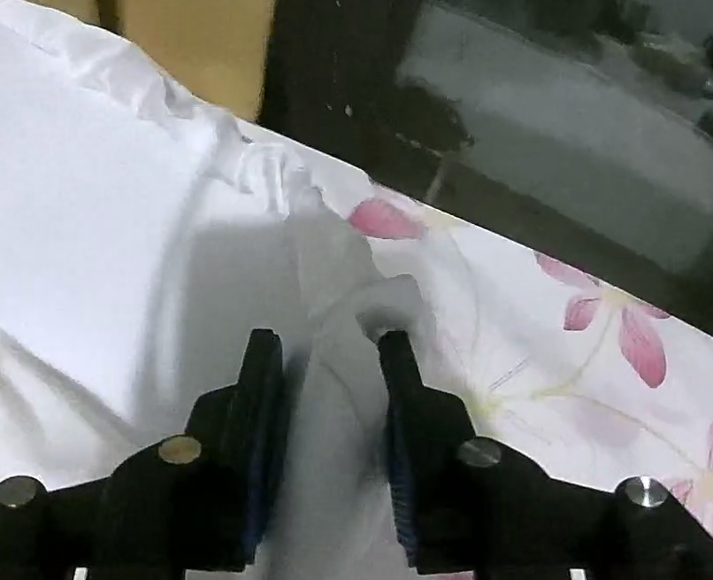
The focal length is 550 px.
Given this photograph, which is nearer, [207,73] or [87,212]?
[87,212]

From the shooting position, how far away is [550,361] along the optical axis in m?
0.24

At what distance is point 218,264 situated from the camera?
17.3cm

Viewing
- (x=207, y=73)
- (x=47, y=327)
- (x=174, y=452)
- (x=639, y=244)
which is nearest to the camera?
(x=174, y=452)

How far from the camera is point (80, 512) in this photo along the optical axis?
0.07m

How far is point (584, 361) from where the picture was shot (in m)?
0.24

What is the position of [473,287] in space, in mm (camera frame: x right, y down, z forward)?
(57, -1, 261)

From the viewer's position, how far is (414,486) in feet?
0.26

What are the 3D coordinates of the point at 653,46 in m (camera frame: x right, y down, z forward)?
(0.245, -0.187, 0.361)

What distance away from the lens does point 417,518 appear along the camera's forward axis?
0.254ft

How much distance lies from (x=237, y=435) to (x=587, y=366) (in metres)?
0.20

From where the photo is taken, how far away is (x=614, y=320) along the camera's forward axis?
26.8cm

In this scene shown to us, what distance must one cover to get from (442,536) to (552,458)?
0.472 feet

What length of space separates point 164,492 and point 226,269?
10.8 cm

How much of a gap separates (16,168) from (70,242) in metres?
0.04

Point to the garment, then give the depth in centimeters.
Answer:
(49,173), 17.5 centimeters

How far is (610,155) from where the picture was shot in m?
0.42

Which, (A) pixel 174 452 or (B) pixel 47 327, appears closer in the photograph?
(A) pixel 174 452
